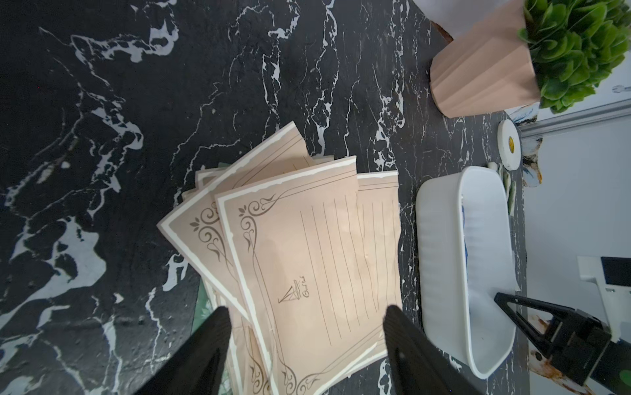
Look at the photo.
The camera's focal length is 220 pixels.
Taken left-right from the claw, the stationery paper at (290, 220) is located 1.5 cm to the left.
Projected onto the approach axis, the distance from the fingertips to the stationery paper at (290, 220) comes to 8.6 cm.
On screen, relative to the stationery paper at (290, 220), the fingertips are lower.
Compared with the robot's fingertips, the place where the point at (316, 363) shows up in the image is lower.
